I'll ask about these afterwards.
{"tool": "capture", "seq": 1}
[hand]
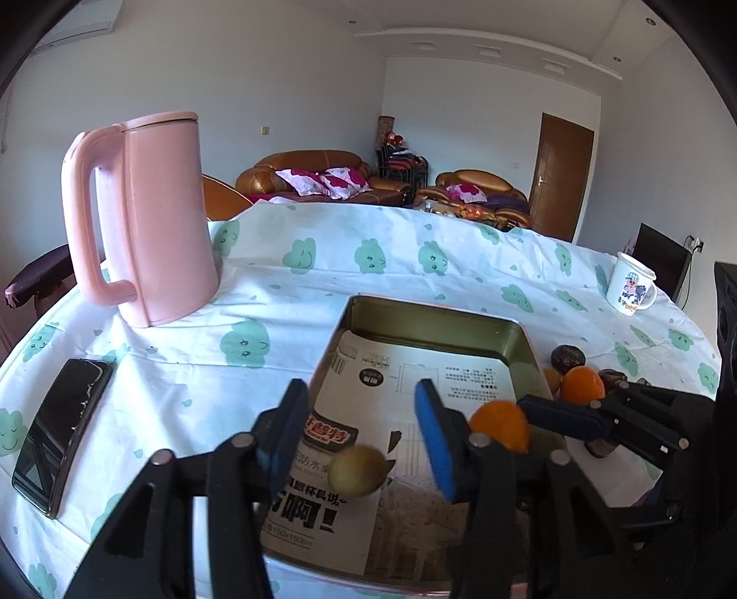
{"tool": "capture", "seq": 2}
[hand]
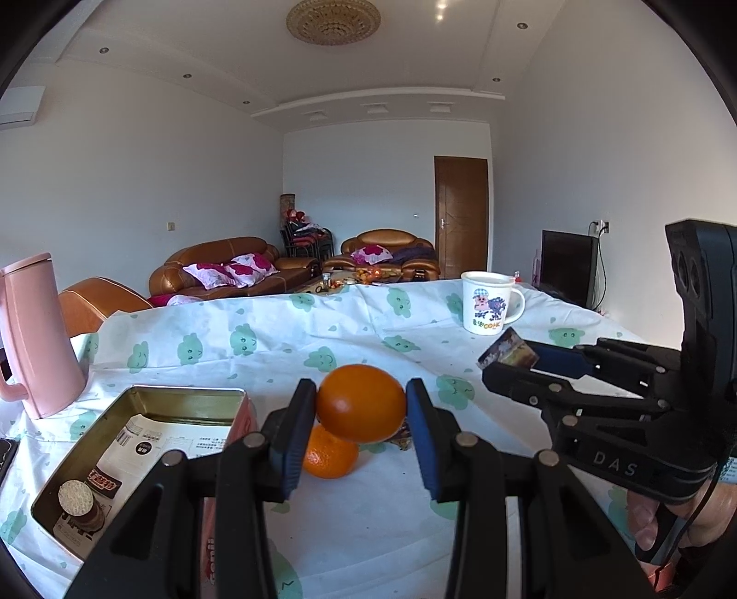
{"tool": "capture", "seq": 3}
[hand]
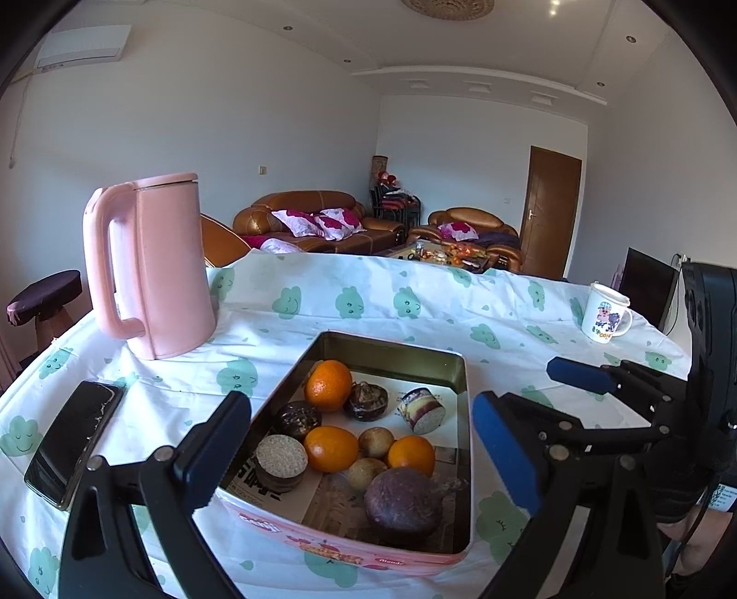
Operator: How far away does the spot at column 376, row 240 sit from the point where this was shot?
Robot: 308.0 cm.
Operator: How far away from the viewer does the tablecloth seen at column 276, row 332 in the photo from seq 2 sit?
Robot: 44.7 cm.
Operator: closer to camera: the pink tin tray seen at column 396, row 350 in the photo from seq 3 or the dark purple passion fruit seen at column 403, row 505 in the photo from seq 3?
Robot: The dark purple passion fruit.
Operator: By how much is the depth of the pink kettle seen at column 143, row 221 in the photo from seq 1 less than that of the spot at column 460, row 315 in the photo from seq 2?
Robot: 33.4 cm.
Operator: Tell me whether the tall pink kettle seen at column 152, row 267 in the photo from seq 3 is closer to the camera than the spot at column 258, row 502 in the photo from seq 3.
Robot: No.
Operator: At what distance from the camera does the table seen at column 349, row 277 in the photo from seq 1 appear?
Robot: 35.8 cm.
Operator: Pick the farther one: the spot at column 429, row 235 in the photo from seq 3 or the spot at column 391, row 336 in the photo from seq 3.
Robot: The spot at column 429, row 235 in the photo from seq 3.
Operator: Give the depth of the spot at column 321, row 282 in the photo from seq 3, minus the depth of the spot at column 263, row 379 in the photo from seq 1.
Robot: 24.4 cm.
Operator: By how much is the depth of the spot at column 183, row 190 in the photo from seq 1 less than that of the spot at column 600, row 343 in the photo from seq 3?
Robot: 18.5 cm.
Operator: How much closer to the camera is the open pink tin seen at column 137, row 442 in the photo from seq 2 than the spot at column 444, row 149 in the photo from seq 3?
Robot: 365.5 cm.
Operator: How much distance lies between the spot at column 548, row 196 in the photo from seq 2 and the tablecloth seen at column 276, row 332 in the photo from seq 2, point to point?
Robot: 302.2 cm.
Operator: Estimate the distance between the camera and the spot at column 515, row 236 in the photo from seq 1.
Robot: 42.7 cm.
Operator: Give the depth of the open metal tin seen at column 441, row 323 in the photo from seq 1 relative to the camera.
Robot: 23.6 cm.
